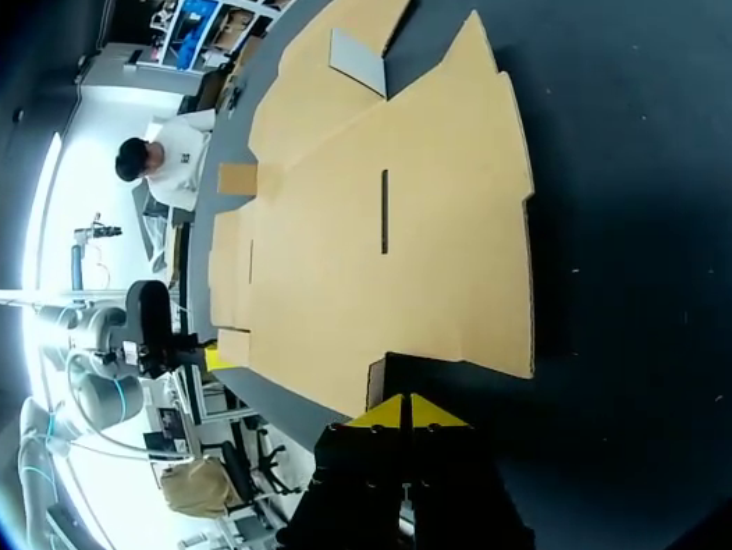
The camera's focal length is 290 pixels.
Operator: Is point (347, 275) nearer to the point the photo was taken from than point (322, 110)? Return a boolean.
Robot: true
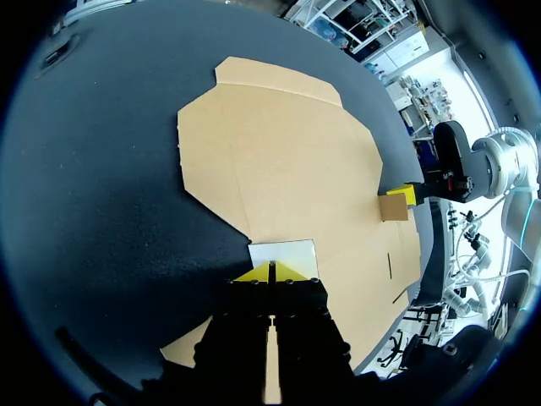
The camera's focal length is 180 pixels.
Operator: Is point (210, 262) nearer to the point the photo was taken from than point (314, 167)? Return a boolean.
Robot: true
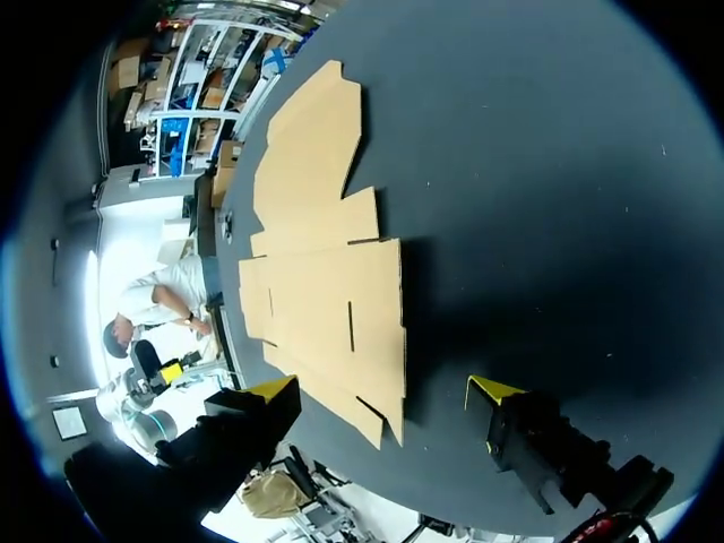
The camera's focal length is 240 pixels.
Operator: Is point (312, 384) nearer to the point the photo was taken from than point (345, 412)? Return a boolean.
Robot: false
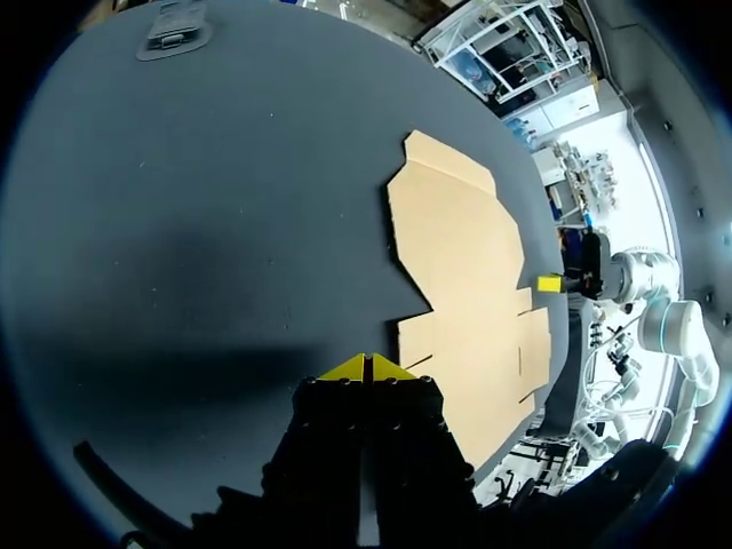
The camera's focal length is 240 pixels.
Operator: Is point (370, 150) nearer to the point the photo was taken from than point (469, 97)? Return a boolean.
Robot: true
